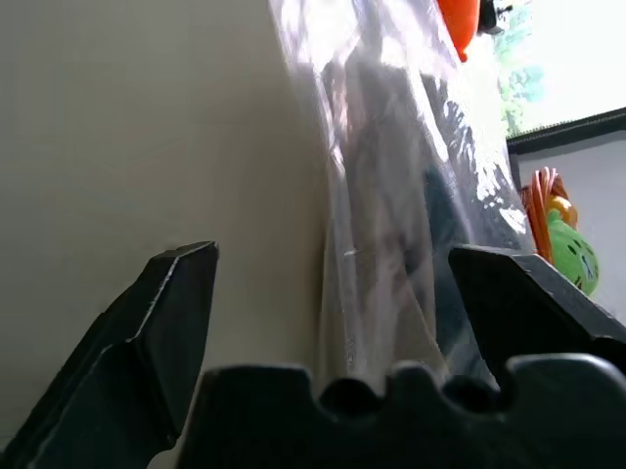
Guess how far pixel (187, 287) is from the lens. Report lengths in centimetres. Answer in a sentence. The distance between the lens and pixel (187, 287) is 7.8 cm.
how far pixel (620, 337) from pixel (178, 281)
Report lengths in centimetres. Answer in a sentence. Taking depth into account, pixel (620, 337) and pixel (178, 281) are 7.4 cm apart.
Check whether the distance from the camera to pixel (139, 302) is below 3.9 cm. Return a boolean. False
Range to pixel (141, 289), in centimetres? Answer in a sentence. From the lens, pixel (141, 289) is about 7.0 cm away.
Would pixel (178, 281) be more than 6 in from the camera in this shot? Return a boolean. False
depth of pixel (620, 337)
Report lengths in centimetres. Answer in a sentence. The distance from the camera to pixel (620, 337) is 5.7 cm.
